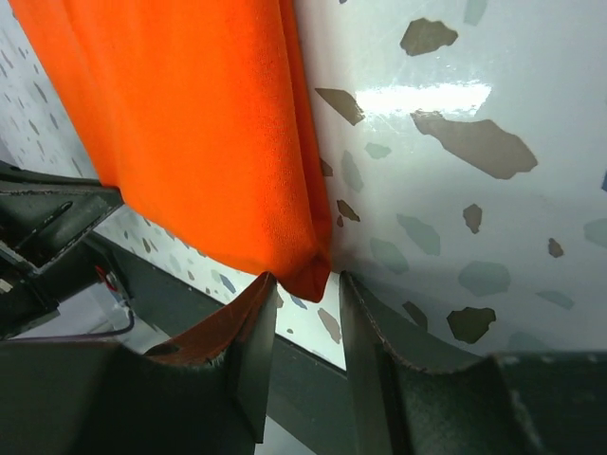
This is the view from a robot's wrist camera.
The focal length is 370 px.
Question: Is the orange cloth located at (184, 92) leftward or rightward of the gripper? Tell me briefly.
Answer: My answer: left.

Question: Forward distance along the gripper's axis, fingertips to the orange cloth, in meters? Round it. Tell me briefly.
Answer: Approximately 0.05 metres.

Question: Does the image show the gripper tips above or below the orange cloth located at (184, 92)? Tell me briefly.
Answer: The gripper tips appear below the orange cloth located at (184, 92) in the image.

